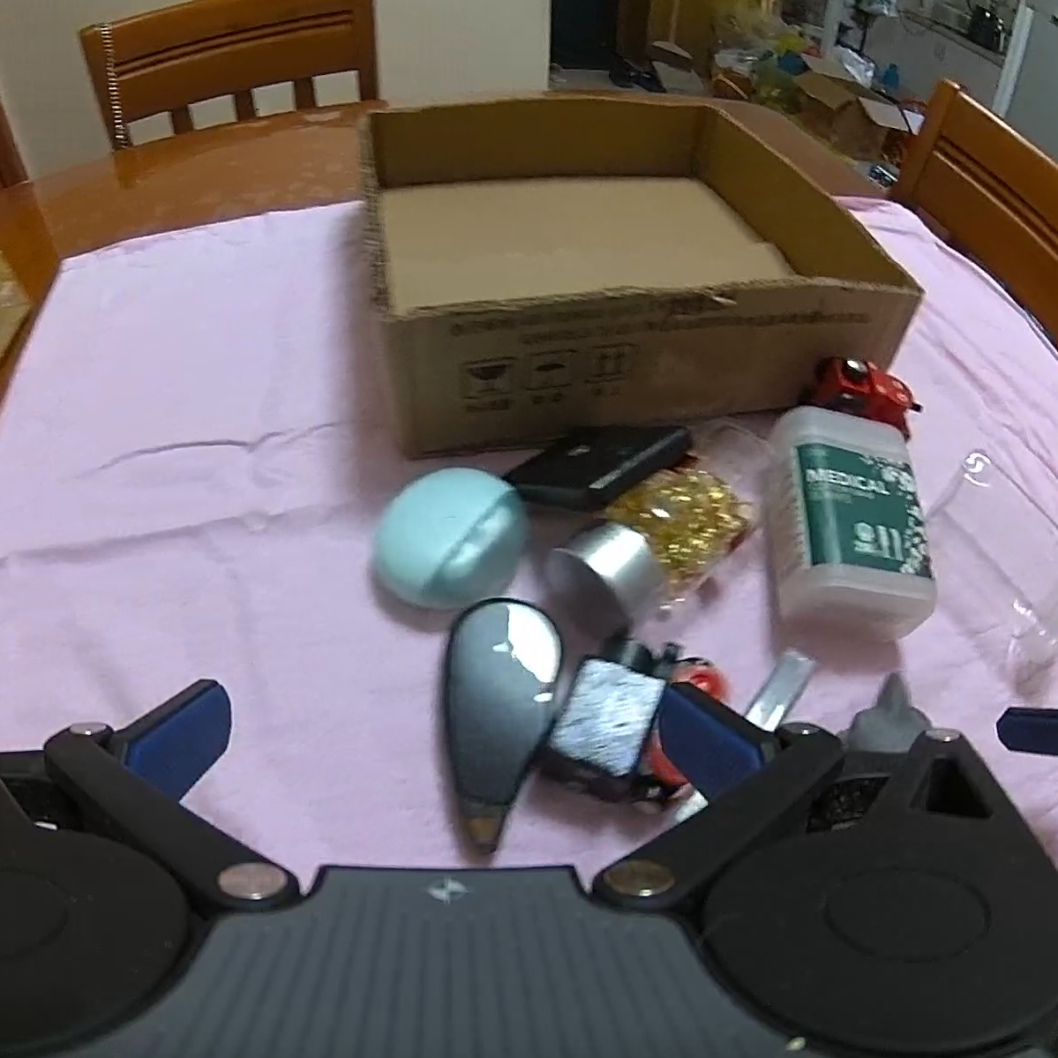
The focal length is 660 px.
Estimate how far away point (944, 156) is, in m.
0.454
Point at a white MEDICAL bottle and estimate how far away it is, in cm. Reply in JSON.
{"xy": [851, 513], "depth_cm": 20.9}
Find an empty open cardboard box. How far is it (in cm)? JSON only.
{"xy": [631, 354], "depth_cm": 24.6}
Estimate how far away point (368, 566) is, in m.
0.251
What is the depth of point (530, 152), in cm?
39.8
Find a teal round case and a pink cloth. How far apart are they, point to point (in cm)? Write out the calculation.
Teal round case: at (450, 539), depth ≈ 23.2 cm
Pink cloth: at (190, 468), depth ≈ 28.2 cm
Difference in the image plane ≈ 12.2 cm
Depth difference = 28.2 - 23.2 = 5.0 cm
Total distance = sqrt(difference in the image plane^2 + depth difference^2) = sqrt(12.2^2 + 5.0^2) = 13.2 cm
